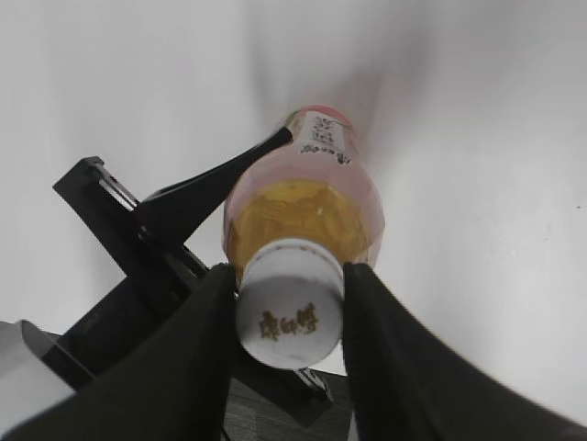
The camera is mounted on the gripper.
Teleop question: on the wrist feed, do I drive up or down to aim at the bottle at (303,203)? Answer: Up.
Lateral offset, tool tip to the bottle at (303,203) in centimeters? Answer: Right 0.4 centimetres.
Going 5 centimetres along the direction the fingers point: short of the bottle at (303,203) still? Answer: No.
